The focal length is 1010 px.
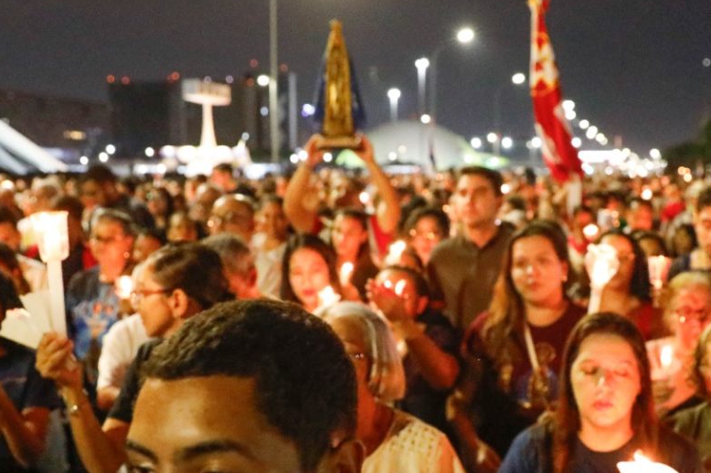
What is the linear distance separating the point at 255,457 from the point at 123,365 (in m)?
4.04

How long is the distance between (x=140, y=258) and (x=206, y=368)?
625 cm

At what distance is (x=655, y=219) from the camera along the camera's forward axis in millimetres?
16047

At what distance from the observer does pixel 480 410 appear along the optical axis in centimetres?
529

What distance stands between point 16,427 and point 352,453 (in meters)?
2.92

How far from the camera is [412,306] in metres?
5.81

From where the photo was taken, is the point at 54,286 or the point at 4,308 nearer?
the point at 54,286

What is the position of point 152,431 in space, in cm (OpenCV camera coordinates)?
(-30, 29, 151)

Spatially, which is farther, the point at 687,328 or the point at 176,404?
the point at 687,328

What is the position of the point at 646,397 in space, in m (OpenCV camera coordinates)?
(1.07, 0.59, 3.60)

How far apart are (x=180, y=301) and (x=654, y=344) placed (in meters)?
2.48

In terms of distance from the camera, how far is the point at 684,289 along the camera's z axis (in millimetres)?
5266

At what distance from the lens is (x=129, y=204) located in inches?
565

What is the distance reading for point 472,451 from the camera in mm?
4854

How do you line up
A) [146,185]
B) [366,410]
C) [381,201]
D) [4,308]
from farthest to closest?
[146,185]
[381,201]
[4,308]
[366,410]

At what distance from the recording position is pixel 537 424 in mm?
3769

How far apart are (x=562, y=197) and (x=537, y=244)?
7167mm

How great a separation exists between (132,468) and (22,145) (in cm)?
7745

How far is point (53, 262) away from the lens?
362 centimetres

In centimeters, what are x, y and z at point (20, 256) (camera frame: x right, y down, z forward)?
(-267, 17, 848)

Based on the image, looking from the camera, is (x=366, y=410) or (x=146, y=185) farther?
(x=146, y=185)

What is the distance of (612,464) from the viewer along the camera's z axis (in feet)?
11.4

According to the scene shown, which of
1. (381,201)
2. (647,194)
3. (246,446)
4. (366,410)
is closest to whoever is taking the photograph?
(246,446)
